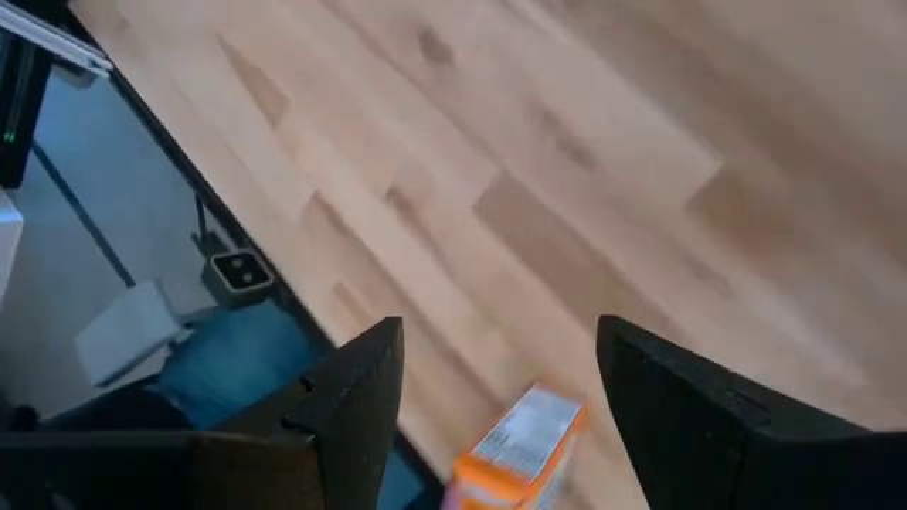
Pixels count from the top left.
What lateral and vertical jog brings the TCP onto the line toward the orange cardboard box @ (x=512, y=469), in millimetres? Return JSON. Count right and down as positive.

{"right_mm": 14, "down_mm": 127}

find the forward offset of the orange cardboard box from the fingertips along the approach axis
(Unit: millimetres) Return JSON.

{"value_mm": 83}

